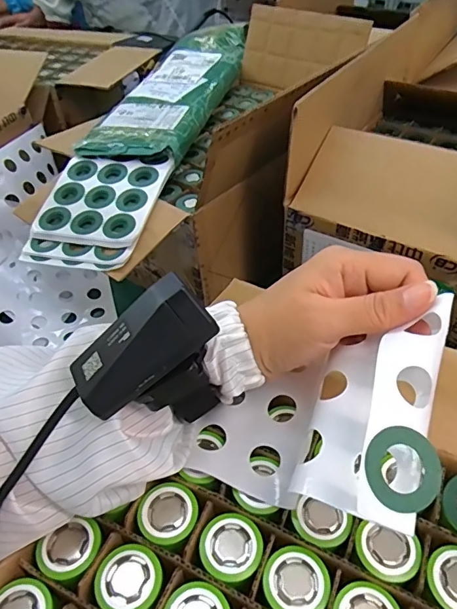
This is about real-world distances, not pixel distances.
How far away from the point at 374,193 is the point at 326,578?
31.3 cm

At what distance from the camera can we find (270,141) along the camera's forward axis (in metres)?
0.467

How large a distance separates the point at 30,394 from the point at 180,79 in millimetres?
514

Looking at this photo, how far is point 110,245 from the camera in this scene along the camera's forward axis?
435mm

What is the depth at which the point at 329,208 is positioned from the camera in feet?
1.433

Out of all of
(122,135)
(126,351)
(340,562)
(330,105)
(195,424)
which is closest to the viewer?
(126,351)

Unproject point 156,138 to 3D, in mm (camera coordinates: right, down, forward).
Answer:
(-78, -180, 508)

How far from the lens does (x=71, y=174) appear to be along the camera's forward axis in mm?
495

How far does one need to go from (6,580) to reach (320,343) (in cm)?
19.5

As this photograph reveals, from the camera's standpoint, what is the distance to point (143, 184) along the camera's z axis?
18.84 inches

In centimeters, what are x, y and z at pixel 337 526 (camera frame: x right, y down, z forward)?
(5.8, 11.8, 24.9)

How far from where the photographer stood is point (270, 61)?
658 mm

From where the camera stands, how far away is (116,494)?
9.34 inches

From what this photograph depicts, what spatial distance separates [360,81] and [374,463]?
0.423m

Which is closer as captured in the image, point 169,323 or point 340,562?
point 169,323

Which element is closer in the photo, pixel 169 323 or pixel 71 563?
pixel 169 323

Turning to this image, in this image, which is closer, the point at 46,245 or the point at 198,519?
the point at 198,519

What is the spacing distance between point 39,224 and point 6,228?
178mm

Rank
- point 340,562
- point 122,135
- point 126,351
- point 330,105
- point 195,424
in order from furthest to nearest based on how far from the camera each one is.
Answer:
point 122,135
point 330,105
point 195,424
point 340,562
point 126,351

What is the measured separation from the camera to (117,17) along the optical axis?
55.70 inches

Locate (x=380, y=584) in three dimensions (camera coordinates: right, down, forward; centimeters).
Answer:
(7.4, 13.6, 22.8)

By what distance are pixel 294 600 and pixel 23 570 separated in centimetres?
13.5

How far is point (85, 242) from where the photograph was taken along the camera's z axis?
1.448 feet
